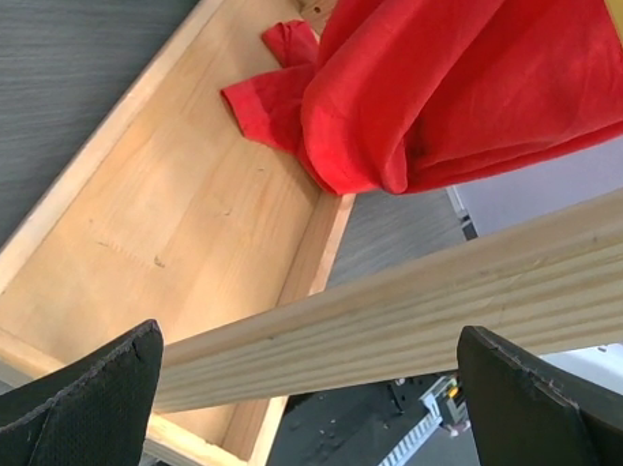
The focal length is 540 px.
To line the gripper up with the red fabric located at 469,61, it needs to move one hundred twenty-seven millimetres to the right.
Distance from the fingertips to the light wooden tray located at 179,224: three hundred forty-nine millimetres.
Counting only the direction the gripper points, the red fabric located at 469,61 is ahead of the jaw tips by three hundred thirty-seven millimetres.
